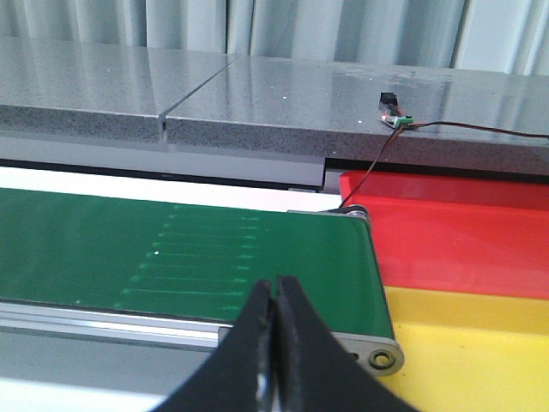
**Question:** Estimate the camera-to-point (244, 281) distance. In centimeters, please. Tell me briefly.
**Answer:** Close to 30 centimetres.

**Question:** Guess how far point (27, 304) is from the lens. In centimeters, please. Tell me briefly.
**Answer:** 27 centimetres, roughly.

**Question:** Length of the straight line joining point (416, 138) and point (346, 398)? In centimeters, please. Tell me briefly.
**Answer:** roughly 52 centimetres

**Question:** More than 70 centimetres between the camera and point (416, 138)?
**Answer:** No

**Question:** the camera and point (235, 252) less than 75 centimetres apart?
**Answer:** Yes

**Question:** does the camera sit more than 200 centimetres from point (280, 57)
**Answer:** No

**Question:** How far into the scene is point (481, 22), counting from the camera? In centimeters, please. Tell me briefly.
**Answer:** About 106 centimetres from the camera.

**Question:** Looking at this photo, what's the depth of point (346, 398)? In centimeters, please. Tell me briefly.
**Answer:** Roughly 6 centimetres.

